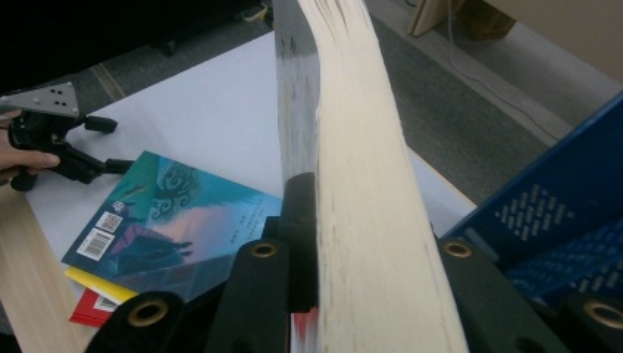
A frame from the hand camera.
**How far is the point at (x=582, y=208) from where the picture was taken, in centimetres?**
Depth: 33 cm.

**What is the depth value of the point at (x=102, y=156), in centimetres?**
About 48 cm.

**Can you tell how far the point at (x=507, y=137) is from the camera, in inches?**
The camera is 55 in from the point at (x=507, y=137).

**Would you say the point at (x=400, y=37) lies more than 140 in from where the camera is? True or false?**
false

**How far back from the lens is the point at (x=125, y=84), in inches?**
It's roughly 54 in from the lens.

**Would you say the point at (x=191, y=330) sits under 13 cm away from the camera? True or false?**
true

